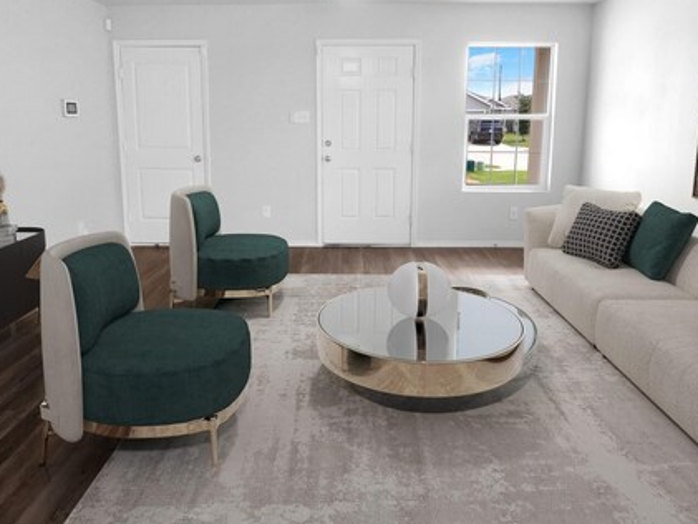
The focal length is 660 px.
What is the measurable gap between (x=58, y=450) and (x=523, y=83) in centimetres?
578

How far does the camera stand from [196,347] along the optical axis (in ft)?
9.15

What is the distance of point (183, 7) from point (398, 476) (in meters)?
5.60

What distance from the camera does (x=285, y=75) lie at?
6816mm

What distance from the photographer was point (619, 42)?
19.7ft

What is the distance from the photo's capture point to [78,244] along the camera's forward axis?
286cm

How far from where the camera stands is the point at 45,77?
548 centimetres

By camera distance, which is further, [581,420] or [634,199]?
[634,199]

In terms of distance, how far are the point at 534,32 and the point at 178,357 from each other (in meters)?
5.48

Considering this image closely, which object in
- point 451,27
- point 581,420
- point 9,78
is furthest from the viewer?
point 451,27

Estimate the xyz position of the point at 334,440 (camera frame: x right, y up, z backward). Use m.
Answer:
(-0.07, -0.81, -2.98)

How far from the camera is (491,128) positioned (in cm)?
701

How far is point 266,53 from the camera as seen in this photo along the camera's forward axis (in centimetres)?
677

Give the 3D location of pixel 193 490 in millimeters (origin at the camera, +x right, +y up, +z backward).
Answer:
(-615, -899, -2578)

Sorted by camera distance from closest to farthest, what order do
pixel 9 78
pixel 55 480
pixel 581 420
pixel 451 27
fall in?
pixel 55 480 → pixel 581 420 → pixel 9 78 → pixel 451 27

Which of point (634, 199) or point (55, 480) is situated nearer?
point (55, 480)

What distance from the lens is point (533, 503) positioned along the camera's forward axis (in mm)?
2499

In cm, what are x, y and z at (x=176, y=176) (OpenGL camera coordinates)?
(-185, 92, -707)

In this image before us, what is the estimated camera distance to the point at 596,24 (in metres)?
6.57

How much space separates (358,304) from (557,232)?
2155 millimetres

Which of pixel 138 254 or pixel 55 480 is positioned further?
pixel 138 254

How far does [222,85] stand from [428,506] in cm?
541

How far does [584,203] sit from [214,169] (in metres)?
3.81
